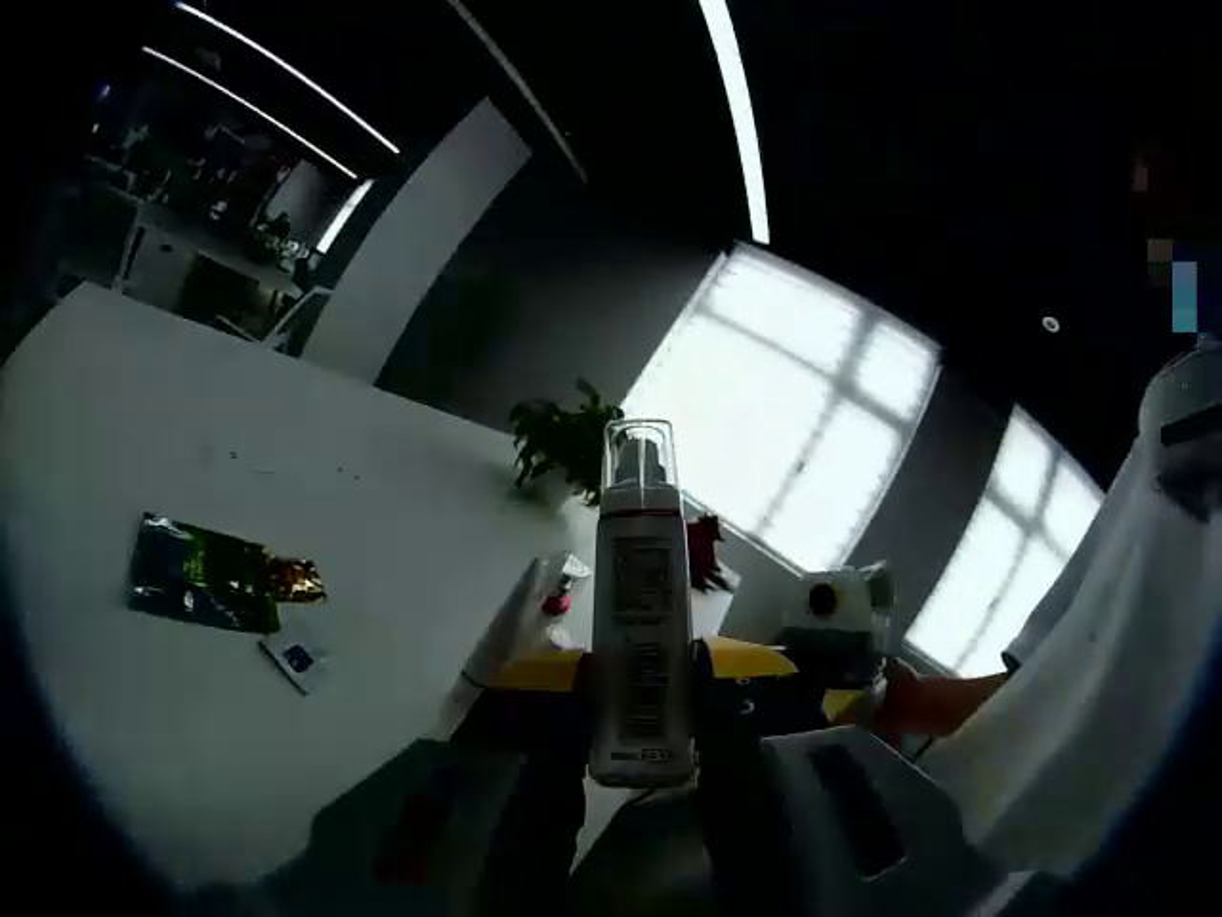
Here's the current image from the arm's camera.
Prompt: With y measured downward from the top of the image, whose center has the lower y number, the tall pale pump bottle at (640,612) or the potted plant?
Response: the potted plant

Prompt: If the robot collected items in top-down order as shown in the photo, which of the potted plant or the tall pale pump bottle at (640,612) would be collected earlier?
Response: the potted plant

